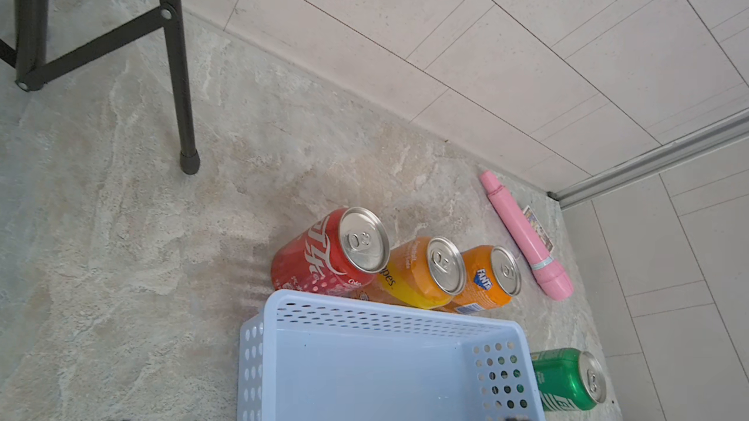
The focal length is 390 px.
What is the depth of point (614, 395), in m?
0.70
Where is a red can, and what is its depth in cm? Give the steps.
Location: (333, 259)
Opposite edges: (309, 228), (352, 289)
Apparent span = √((352 − 309)² + (289 − 228)²) = 75 px
Real span ≈ 5.9 cm
Depth = focal length × real span / apparent span = 390 × 5.9 / 75 = 30.7 cm
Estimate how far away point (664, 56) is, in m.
0.56
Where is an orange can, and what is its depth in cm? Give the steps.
Location: (420, 279)
Opposite edges: (406, 305), (416, 238)
Apparent span = √((416 − 406)² + (305 − 238)²) = 68 px
Real span ≈ 6.1 cm
Depth = focal length × real span / apparent span = 390 × 6.1 / 68 = 35.0 cm
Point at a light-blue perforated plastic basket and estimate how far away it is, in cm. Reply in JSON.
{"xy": [380, 394], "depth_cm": 40.8}
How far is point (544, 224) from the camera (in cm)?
77.7
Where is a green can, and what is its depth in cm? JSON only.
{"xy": [568, 370], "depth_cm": 43.5}
